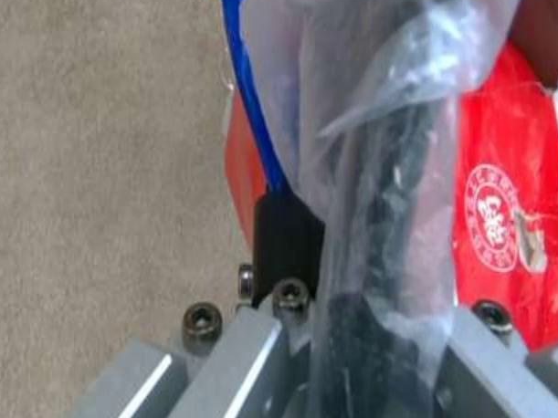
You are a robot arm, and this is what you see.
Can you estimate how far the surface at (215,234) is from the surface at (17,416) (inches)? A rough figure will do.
9 in.
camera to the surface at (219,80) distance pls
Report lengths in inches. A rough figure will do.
18 in.
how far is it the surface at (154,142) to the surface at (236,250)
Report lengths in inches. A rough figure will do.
5 in.
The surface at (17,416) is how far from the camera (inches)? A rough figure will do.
16 in.
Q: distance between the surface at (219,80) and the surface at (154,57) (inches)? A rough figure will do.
3 in.
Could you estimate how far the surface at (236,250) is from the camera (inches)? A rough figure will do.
18 in.
